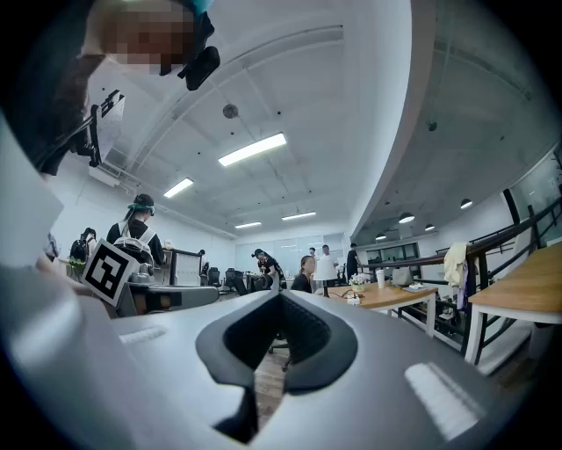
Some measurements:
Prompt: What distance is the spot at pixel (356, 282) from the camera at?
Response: 1.16 m.

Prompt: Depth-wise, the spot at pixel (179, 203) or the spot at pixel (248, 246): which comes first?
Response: The spot at pixel (179, 203).

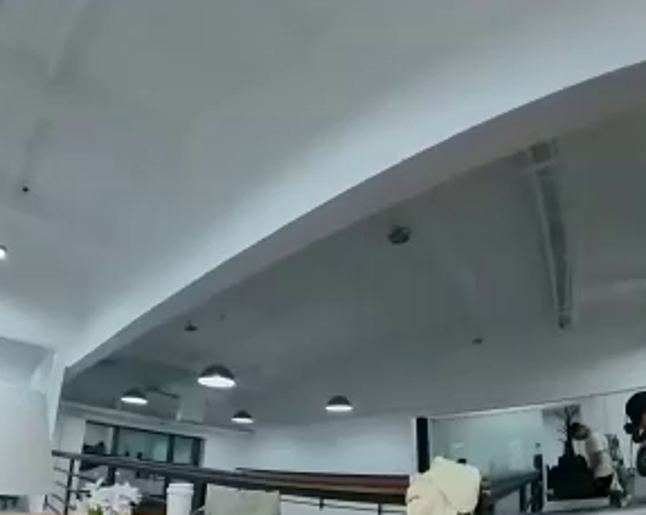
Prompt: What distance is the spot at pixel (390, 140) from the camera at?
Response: 1.56 m.

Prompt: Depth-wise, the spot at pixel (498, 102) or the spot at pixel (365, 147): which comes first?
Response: The spot at pixel (498, 102).

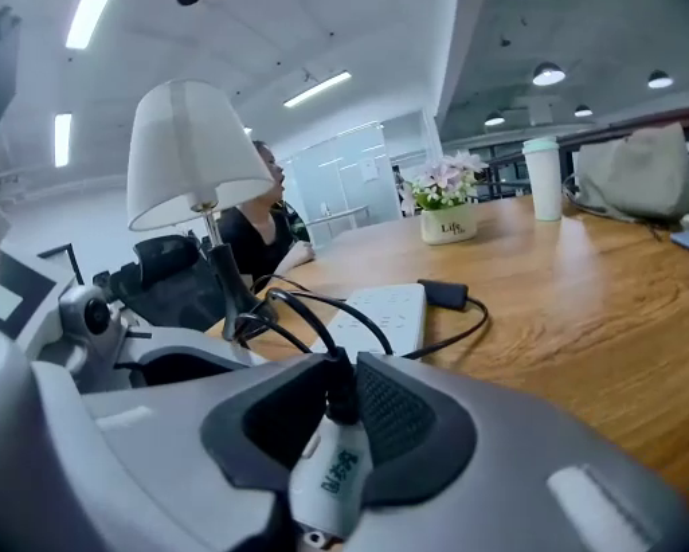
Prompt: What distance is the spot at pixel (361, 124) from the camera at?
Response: 3.31 m.

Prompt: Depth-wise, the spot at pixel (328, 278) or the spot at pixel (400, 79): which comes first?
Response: The spot at pixel (328, 278).

